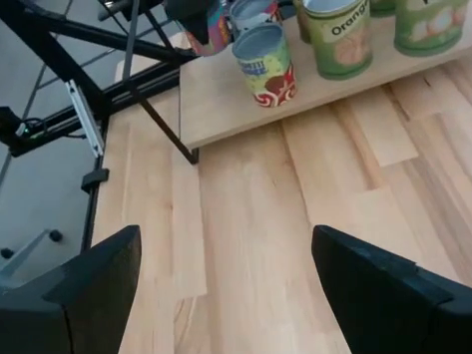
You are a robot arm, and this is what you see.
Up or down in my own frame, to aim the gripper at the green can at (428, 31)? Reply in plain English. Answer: Shift up.
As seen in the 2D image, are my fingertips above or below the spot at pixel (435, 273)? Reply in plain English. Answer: In the 2D image, the fingertips are above the spot at pixel (435, 273).
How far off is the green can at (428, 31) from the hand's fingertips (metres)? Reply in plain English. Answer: Roughly 0.386 metres.
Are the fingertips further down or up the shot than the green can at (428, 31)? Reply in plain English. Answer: In the shot, the fingertips appear further down.
